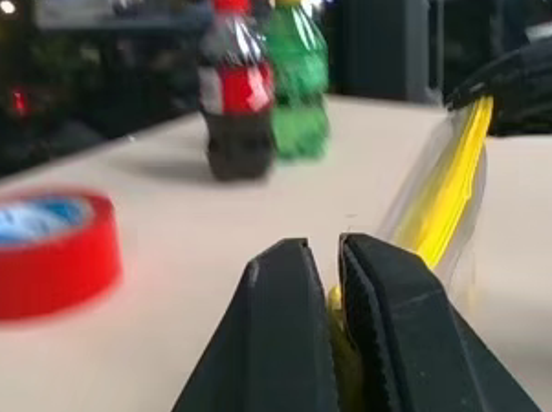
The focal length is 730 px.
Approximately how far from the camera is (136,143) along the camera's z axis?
28.84 inches

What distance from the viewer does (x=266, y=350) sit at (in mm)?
70

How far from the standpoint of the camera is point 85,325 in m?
0.399

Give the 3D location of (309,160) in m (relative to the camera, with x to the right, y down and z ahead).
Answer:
(0.029, -0.040, 0.643)

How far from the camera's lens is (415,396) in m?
0.065

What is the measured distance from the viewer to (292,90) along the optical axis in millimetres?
621

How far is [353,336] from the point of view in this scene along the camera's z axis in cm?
8.4

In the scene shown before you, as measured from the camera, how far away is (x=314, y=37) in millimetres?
619

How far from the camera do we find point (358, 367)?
0.080 m

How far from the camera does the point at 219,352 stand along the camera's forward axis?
0.241ft
